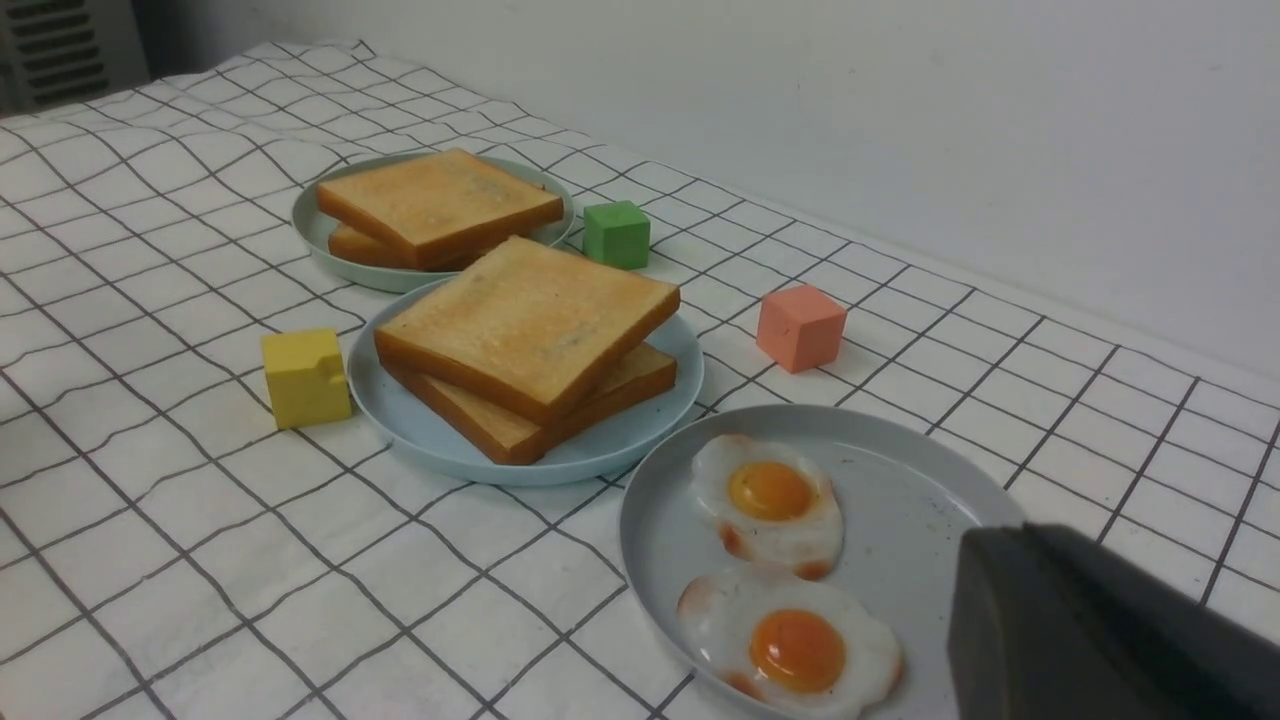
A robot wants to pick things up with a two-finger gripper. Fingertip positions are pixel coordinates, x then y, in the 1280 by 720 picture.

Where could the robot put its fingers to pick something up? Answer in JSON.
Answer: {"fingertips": [[731, 333], [863, 341]]}

